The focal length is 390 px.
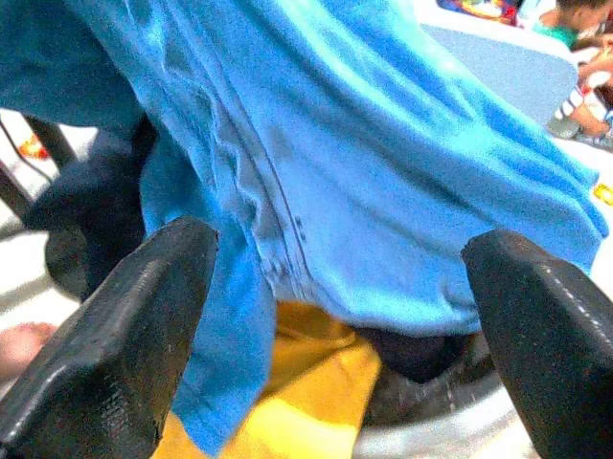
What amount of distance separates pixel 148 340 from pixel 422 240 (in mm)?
135

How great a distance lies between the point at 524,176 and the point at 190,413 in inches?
6.87

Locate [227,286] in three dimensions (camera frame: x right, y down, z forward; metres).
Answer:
(-0.036, 0.026, 0.173)

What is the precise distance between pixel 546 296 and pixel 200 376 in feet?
0.476

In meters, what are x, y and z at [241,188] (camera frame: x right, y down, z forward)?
(-0.026, -0.016, 0.157)

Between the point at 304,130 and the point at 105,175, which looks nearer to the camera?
the point at 304,130

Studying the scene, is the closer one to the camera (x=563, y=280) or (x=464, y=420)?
(x=563, y=280)

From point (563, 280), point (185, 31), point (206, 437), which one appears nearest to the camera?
point (563, 280)

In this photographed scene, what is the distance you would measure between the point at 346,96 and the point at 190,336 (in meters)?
0.104

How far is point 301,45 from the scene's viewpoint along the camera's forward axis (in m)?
0.140

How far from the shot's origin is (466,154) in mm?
156

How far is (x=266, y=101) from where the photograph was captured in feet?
0.487

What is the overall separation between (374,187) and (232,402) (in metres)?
0.114

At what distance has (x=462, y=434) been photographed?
21.5 centimetres

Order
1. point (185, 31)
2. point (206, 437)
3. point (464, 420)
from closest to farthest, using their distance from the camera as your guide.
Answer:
point (185, 31), point (206, 437), point (464, 420)

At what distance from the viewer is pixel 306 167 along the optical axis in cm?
16.1

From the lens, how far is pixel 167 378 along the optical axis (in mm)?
74

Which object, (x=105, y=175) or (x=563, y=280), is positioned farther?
(x=105, y=175)

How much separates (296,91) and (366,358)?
5.89 inches

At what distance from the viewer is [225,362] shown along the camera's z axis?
175mm

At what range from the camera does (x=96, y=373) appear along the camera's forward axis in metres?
0.055

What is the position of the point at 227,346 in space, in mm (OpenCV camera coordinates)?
(-36, 53, 174)

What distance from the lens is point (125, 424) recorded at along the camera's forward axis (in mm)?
62
